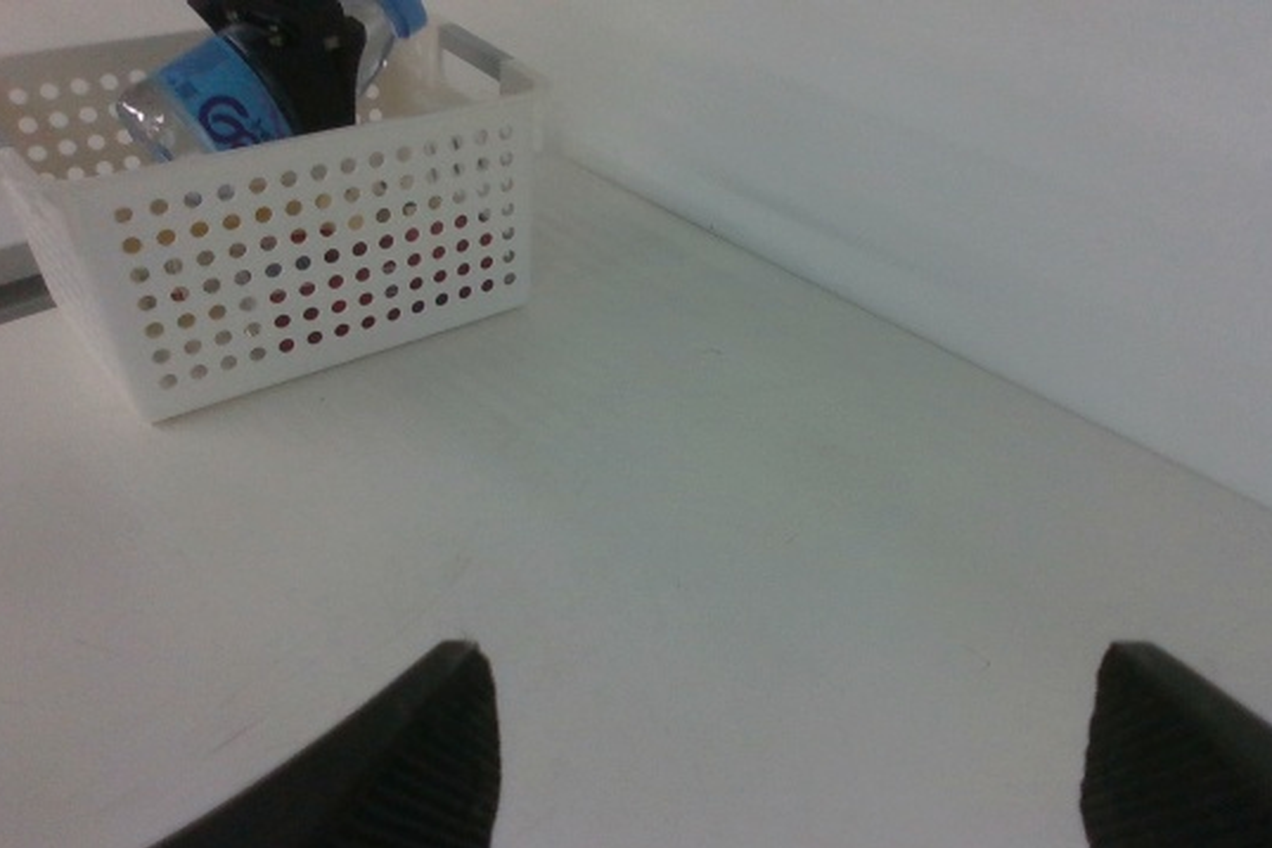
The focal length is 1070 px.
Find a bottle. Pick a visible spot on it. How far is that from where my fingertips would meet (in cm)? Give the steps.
Where the fingertips would meet: pixel (803, 709), depth ≈ 11.9 cm
Bottle: pixel (235, 93), depth ≈ 53.1 cm
Forward = object depth − fingertip depth = 53.1 − 11.9 = 41.2 cm
Right of the fingertips ≈ -25.7 cm
Down from the fingertips ≈ -19.5 cm
Total distance = √(forward² + right² + down²) = √(41.2² + (-25.7)² + (-19.5)²) = 52.3 cm
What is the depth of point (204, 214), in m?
0.516
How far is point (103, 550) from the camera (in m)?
0.505
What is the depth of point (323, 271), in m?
0.584
